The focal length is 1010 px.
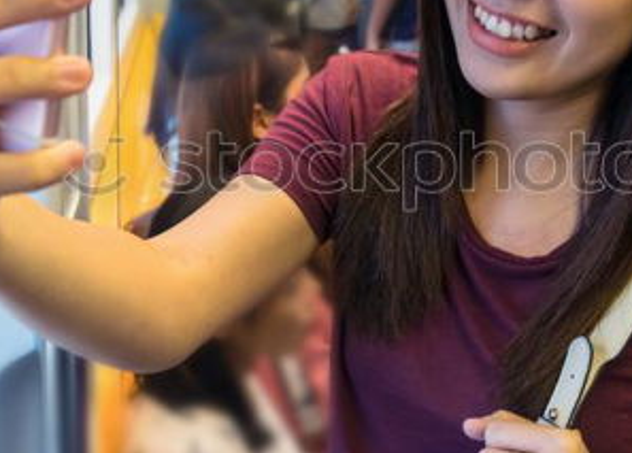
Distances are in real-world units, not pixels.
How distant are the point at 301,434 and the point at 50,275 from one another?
88cm

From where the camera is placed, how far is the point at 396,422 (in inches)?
26.3

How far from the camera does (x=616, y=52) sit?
1.88ft

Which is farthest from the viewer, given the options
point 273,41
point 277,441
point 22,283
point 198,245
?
point 277,441

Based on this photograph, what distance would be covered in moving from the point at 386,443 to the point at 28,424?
420 mm

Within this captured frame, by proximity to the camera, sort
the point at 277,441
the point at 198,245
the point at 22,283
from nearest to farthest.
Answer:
the point at 22,283
the point at 198,245
the point at 277,441

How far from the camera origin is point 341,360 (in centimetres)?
71

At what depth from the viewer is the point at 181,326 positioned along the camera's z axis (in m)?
0.60

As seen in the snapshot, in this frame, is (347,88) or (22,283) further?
(347,88)

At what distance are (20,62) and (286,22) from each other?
15.2 inches

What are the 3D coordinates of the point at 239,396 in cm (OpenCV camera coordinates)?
(-10, 22, 131)

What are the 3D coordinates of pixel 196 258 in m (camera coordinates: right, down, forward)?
(-0.07, 0.02, 0.61)

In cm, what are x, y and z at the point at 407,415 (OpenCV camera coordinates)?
(6, 12, 66)

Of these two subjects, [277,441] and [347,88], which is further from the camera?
[277,441]

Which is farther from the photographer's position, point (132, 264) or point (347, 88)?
point (347, 88)

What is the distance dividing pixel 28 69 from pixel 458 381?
1.11 feet

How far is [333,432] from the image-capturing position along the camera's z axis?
0.73m

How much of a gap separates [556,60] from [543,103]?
76 mm

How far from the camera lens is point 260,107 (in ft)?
2.38

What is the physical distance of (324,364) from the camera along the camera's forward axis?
1273 millimetres

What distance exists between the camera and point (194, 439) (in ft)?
4.32

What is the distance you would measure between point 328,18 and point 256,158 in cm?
16

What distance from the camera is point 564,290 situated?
60 centimetres
